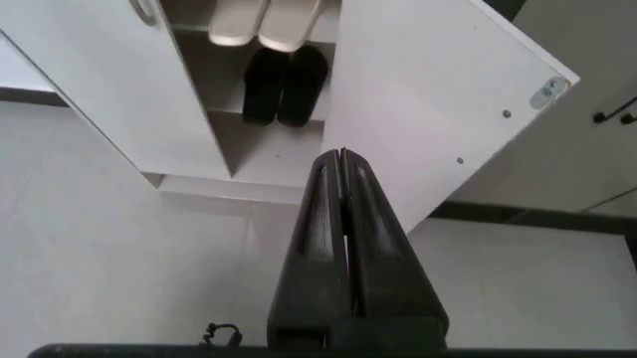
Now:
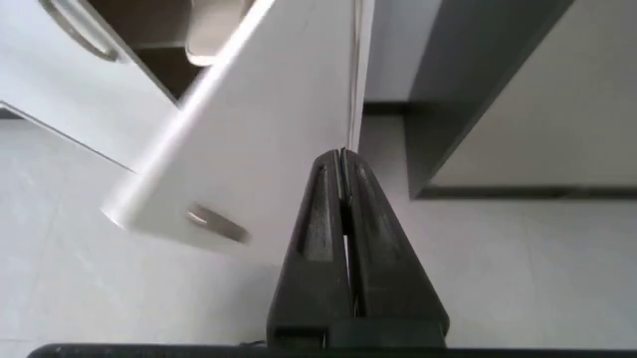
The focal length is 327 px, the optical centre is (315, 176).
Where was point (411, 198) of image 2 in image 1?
hidden
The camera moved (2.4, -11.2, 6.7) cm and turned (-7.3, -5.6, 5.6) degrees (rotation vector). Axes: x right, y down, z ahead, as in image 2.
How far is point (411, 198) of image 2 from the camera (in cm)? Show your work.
Same point in image 1: hidden, so can't triangulate
Depth by eye ≈ 102.7 cm
